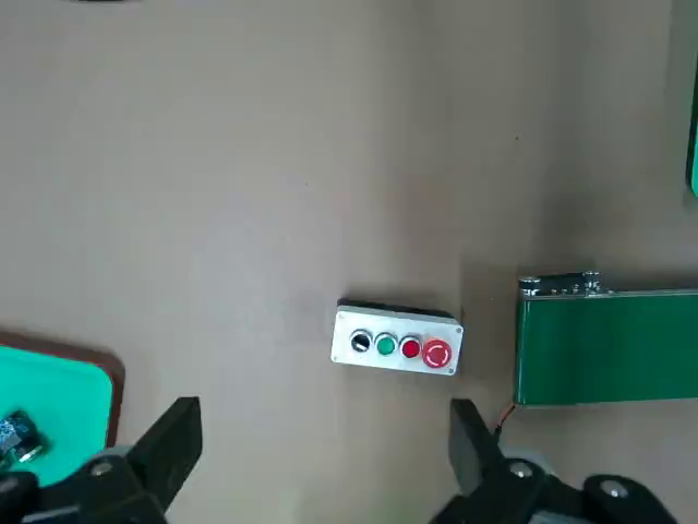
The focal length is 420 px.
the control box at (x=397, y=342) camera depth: 22 inches
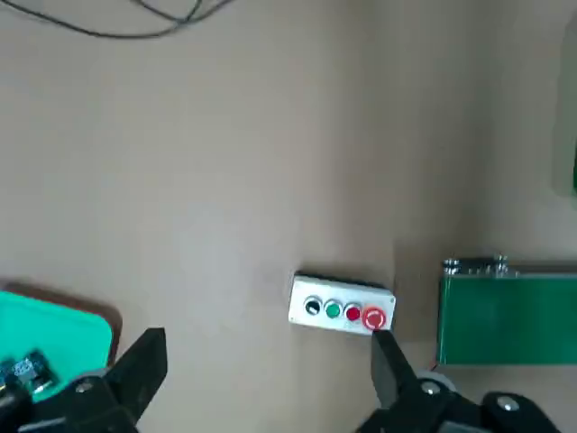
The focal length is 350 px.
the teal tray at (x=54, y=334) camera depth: 25 inches
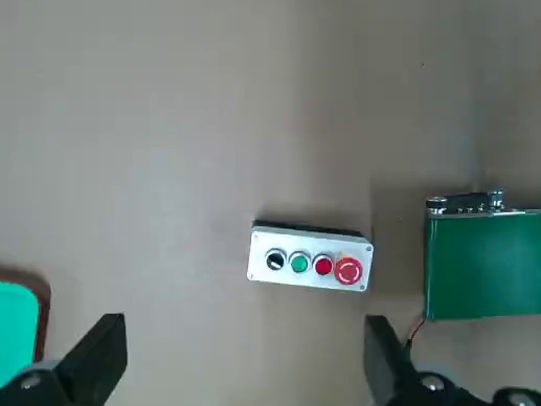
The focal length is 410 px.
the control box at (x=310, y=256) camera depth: 22 inches
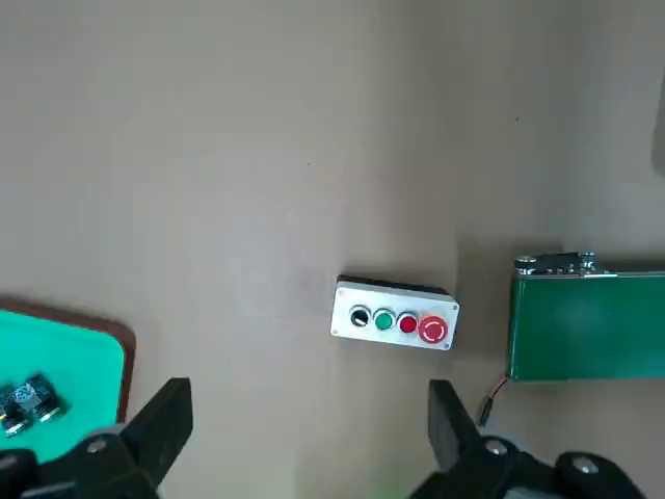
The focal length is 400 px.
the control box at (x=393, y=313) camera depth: 22 inches
